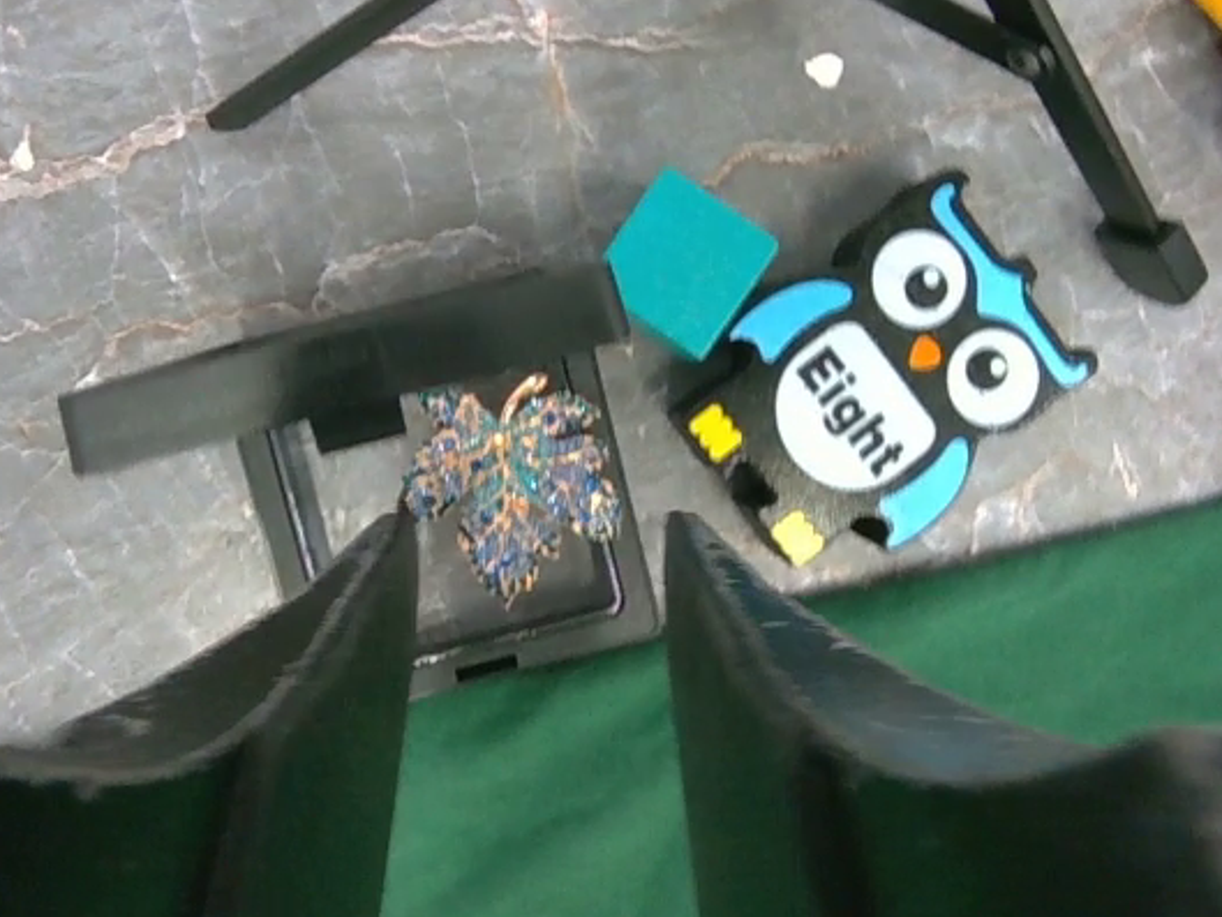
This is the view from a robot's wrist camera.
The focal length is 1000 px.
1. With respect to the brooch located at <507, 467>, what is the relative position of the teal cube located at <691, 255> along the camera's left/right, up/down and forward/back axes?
right 1.3 inches; up 1.5 inches; back 0.8 inches
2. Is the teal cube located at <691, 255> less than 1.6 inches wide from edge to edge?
yep
